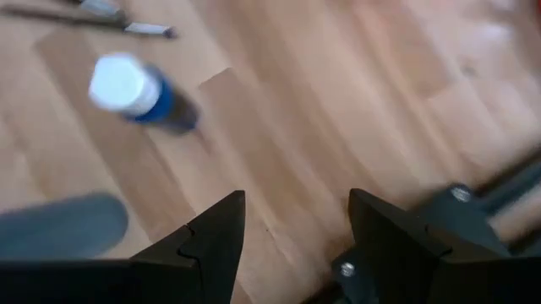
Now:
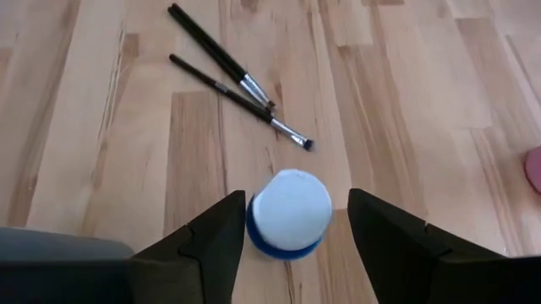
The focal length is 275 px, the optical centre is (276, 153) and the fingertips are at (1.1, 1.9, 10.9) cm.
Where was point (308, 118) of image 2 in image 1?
[159, 6]
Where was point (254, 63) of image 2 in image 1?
out of view
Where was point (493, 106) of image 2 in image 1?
out of view
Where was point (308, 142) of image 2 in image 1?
[168, 30]
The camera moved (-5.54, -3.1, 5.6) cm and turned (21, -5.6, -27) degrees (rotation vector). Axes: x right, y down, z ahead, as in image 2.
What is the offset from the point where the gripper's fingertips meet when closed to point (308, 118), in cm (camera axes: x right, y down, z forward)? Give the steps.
Match in image 1: (159, 6)
Lens distortion: small
Without the rotation = (159, 6) rotated by (-21, 5.6, 27) degrees = (247, 93)
Shift in x = 247 - 308 = -61 px
Pixels from centre = 247 - 276 = -29 px
Depth = (focal length * move right - pixels from centre * move ahead) / shift = (275 * (-5.54) - (-29) * 5.6) / (-61) = (-1523.5 - (-162.4)) / (-61) = -1361.1 / (-61) = 22.3 cm
Right of the camera = (x - centre x) * depth / focal length = (308 - 276) * 22.3 / 275 = 2.6 cm
Down from the camera = (y - centre y) * depth / focal length = (118 - 153) * 22.3 / 275 = -2.8 cm
From the fingertips = (right, down, depth) - fingertips = (2.6, -2.8, 22.3) - (1.1, 1.9, 10.9) = (1.5, -4.7, 11.4) cm
Between the fingers? no
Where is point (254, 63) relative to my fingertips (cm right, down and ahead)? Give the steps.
Match in image 1: out of view, so can't triangulate
Depth: about 23.4 cm
Right of the camera = (x - centre x) * depth / focal length = (254 - 276) * 23.4 / 275 = -1.9 cm
Down from the camera = (y - centre y) * depth / focal length = (63 - 153) * 23.4 / 275 = -7.7 cm
From the fingertips = (right, down, depth) - fingertips = (-1.9, -7.7, 23.4) - (1.1, 1.9, 10.9) = (-3.0, -9.6, 12.5) cm
Between the fingers? no
